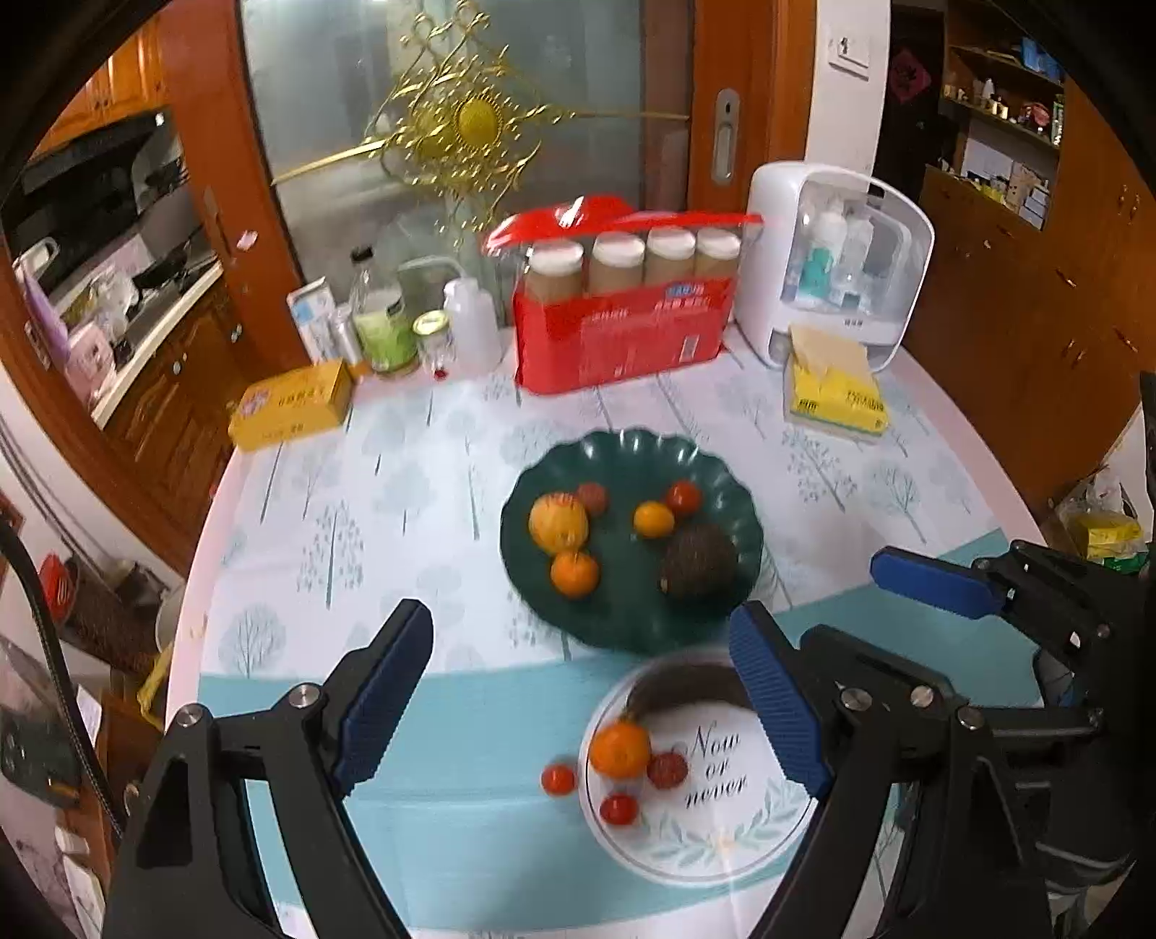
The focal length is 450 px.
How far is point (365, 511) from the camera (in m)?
0.449
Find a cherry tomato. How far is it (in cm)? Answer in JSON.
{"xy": [620, 810], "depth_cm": 25.5}
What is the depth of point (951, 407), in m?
0.535
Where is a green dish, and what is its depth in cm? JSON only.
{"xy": [628, 614], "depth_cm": 36.7}
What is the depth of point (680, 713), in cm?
31.7
